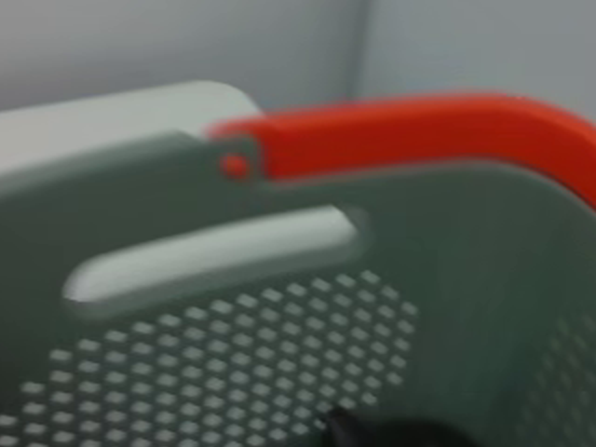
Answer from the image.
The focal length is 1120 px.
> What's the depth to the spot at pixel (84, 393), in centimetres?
39.9 centimetres
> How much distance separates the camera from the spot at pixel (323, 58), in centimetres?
80.1 centimetres
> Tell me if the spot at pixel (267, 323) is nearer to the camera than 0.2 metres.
no
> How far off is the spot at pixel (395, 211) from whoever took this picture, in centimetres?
40.6 centimetres
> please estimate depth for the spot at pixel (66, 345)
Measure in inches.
15.0 inches
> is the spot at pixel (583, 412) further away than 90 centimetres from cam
no
